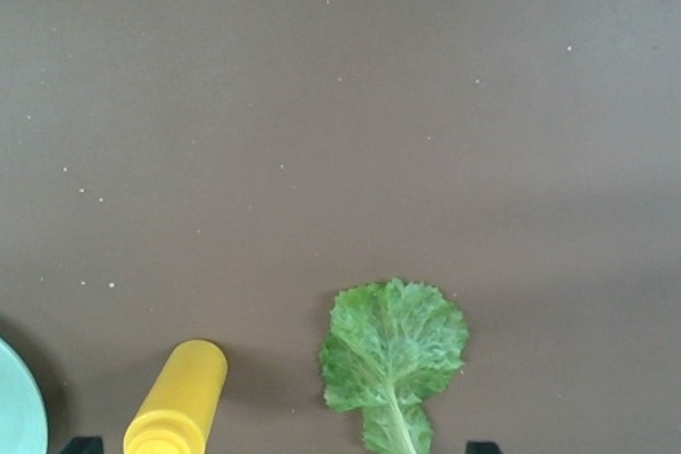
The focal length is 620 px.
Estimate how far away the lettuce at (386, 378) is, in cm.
50.0
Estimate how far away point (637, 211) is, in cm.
47.9
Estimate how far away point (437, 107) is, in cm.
46.3
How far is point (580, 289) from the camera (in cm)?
48.9
